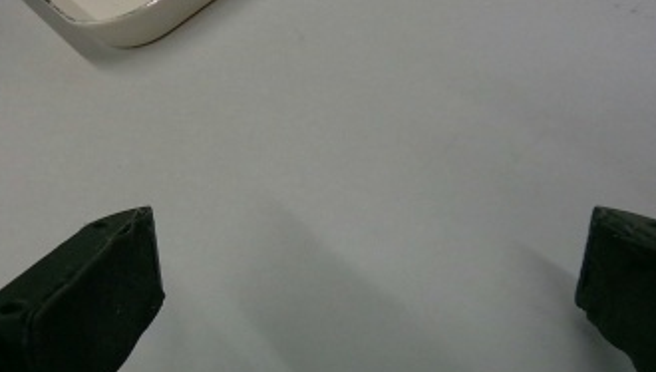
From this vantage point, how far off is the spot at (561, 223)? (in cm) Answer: approx. 10.9 cm
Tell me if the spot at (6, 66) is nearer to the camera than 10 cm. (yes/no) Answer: no
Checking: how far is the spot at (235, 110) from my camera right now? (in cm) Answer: approx. 15.6 cm
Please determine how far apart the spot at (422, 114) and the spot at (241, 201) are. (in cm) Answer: approx. 6.3 cm
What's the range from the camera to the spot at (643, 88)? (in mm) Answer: approx. 127 mm
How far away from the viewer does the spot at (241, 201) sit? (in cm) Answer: approx. 13.3 cm
